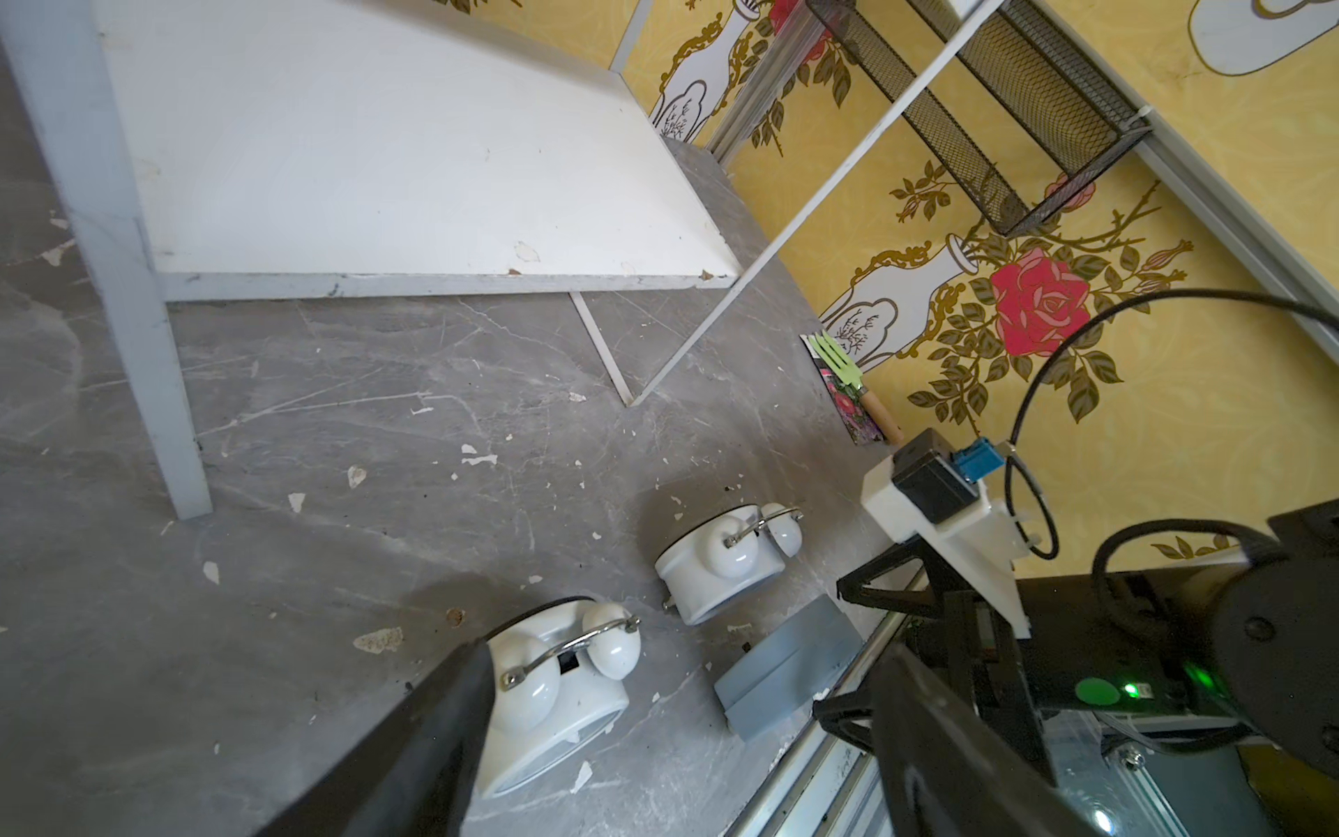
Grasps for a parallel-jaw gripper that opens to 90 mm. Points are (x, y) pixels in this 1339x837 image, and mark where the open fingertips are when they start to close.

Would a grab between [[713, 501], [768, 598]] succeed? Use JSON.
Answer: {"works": true}

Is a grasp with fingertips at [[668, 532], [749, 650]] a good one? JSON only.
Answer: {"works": false, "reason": "slips"}

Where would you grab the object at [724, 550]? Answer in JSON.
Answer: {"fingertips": [[715, 499], [766, 601]]}

